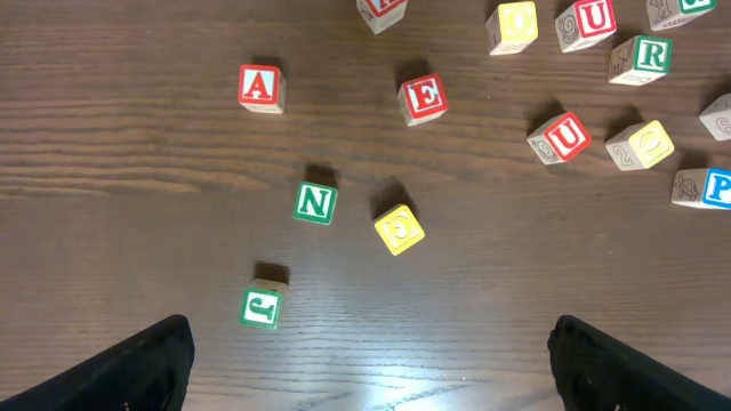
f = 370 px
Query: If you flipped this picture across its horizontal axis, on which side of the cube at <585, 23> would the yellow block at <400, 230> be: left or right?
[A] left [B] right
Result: [A] left
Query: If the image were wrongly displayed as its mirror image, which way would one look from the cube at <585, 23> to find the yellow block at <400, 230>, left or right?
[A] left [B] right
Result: [B] right
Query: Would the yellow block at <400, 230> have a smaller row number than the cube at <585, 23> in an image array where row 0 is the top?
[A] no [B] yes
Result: [A] no
